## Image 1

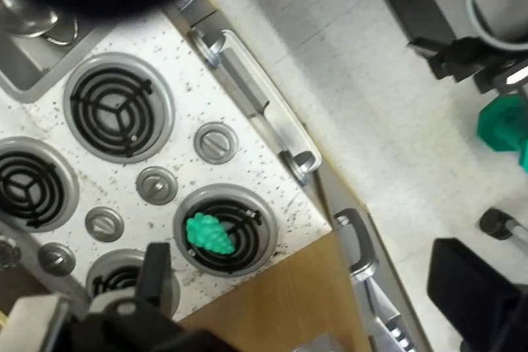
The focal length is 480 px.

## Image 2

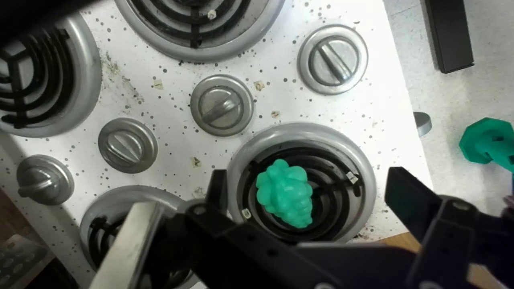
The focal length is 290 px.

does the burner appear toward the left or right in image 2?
left
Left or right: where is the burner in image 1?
left
